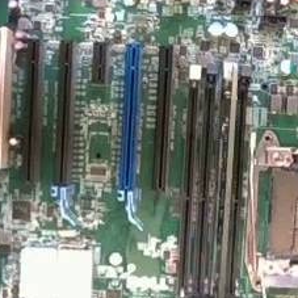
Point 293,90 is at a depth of 0.322 metres.
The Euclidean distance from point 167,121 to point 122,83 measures 0.038 metres.
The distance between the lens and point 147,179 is 0.327 metres.
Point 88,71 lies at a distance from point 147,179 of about 0.077 metres.
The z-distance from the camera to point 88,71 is 0.326 metres.
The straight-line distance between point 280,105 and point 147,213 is 0.107 metres.
